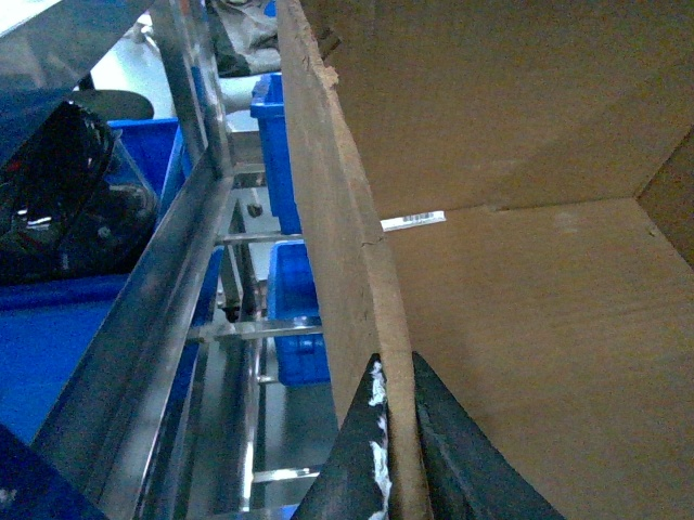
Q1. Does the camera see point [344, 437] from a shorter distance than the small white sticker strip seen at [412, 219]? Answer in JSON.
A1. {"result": true}

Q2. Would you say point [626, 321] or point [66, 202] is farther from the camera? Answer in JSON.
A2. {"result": "point [66, 202]"}

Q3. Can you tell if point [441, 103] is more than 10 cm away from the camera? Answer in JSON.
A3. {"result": true}

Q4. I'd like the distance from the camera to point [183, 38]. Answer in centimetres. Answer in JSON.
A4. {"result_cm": 67.0}

